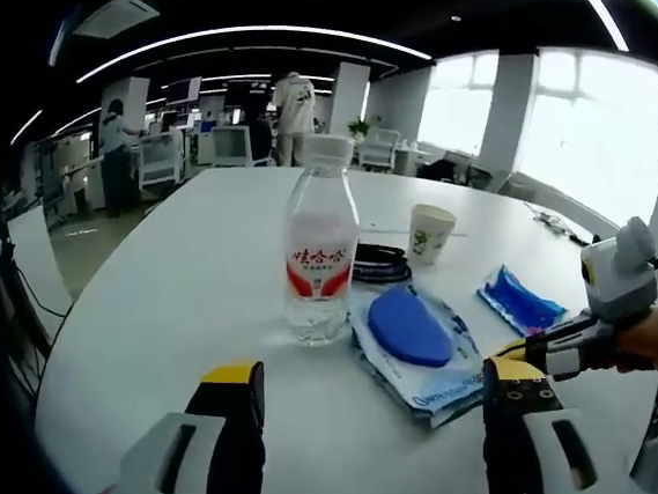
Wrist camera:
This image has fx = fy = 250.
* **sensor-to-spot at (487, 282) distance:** 0.30 m
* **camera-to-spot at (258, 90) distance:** 2.64 m
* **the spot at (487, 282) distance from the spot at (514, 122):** 2.94 m
